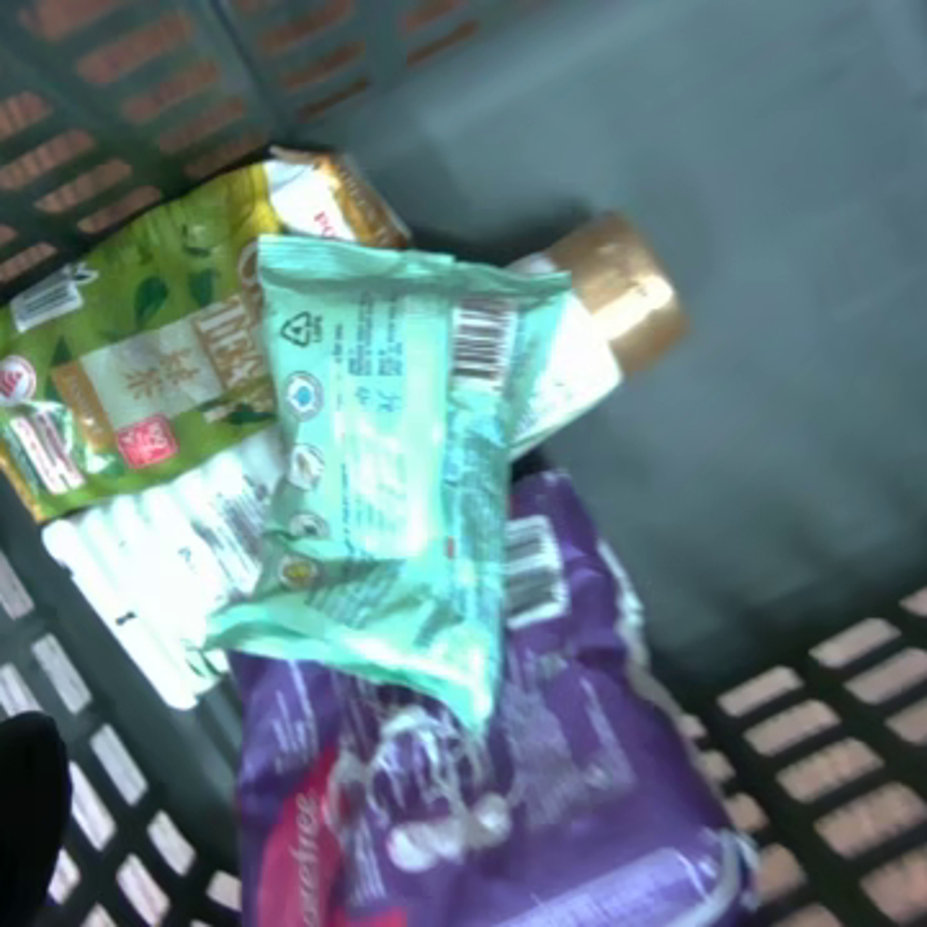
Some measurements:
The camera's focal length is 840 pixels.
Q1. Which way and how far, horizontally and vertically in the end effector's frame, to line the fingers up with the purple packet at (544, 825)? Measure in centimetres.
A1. 1.3 right / 9.1 down

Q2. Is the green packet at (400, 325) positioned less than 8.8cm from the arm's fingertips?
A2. no

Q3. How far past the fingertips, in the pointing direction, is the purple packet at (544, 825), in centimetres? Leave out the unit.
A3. 7.0

